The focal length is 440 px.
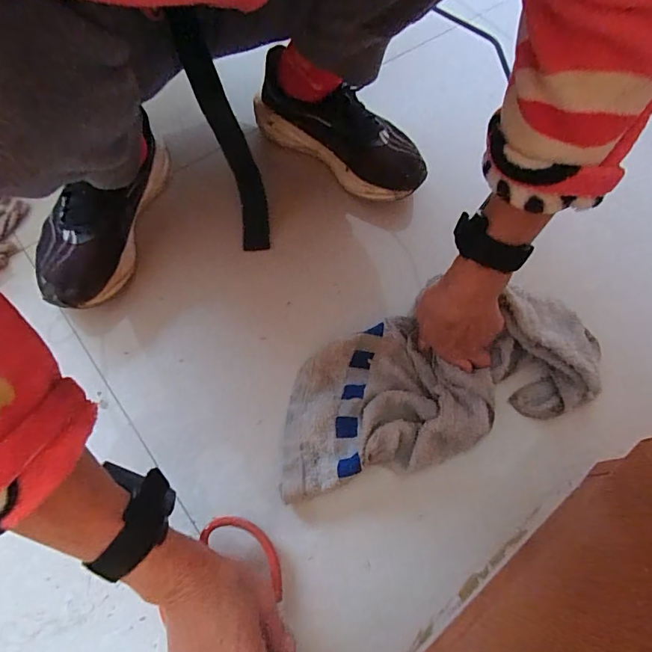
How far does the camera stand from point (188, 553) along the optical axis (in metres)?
0.329

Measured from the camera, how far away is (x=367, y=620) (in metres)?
0.384

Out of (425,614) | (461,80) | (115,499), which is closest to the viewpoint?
(115,499)

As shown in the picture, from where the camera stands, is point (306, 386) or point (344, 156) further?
point (344, 156)

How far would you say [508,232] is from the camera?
1.109 ft

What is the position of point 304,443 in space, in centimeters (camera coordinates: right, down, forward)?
(-2.1, 11.6, 43.0)

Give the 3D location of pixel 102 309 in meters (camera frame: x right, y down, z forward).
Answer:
(-0.249, -0.019, 0.484)

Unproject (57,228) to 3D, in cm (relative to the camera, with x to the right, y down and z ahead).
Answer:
(-28.6, -10.4, 46.4)

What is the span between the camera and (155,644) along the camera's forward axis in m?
0.373

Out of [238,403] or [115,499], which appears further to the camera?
[238,403]

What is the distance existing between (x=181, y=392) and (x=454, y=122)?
0.527m

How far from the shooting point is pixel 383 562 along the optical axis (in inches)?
15.88

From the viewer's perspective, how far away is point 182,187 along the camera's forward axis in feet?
1.889

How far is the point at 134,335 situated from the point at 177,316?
5.0 cm

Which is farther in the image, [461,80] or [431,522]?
[461,80]

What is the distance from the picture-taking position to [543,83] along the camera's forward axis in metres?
0.265

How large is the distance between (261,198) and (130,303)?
0.642 ft

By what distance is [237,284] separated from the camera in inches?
20.42

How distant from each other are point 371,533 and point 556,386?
9.83 inches

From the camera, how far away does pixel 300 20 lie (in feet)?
1.378

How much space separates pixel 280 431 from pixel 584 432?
1.058 feet

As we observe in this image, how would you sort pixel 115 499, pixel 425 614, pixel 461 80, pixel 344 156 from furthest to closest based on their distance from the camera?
pixel 461 80
pixel 344 156
pixel 425 614
pixel 115 499

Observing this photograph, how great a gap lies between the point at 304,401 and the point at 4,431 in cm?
26.2
